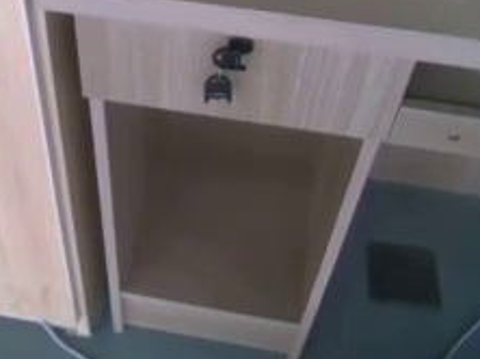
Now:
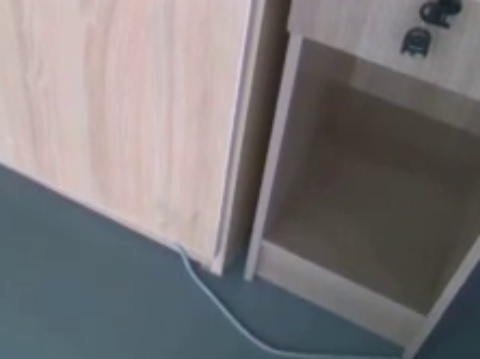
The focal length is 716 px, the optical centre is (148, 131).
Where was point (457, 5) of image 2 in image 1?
[248, 45]
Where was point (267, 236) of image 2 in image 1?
[125, 288]
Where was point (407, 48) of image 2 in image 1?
[210, 95]
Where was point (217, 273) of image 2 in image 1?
[85, 334]
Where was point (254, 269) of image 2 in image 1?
[121, 320]
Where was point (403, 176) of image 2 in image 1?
[243, 183]
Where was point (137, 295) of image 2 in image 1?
out of view
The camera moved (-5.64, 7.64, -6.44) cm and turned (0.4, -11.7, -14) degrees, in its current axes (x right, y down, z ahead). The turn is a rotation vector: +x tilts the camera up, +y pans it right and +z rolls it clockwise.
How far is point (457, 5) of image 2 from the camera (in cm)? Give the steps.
Match in image 1: (248, 45)
Lens distortion: small
Without the rotation = (248, 45) rotated by (-0.4, 11.7, 14) degrees = (421, 92)
Parallax in y = 92 − 5 = 87 px
Pixels from centre = 92 − 131 = -39 px
Depth = (focal length × move down − pixels from centre × move ahead) / parallax = (716 × 7.64 − (-39) × (-6.44)) / 87 = (5470.24 − 251.16) / 87 = 5219.08 / 87 = 60.0 cm
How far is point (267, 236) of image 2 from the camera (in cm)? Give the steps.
Match in image 1: (125, 288)
Lens distortion: small
Without the rotation = (125, 288) rotated by (-0.4, 11.7, 14) degrees = (232, 302)
Parallax in y = 302 − 236 = 66 px
Pixels from centre = 302 − 131 = 171 px
Depth = (focal length × move down − pixels from centre × move ahead) / parallax = (716 × 7.64 − 171 × (-6.44)) / 66 = (5470.24 − (-1101.24)) / 66 = 6571.48 / 66 = 99.6 cm
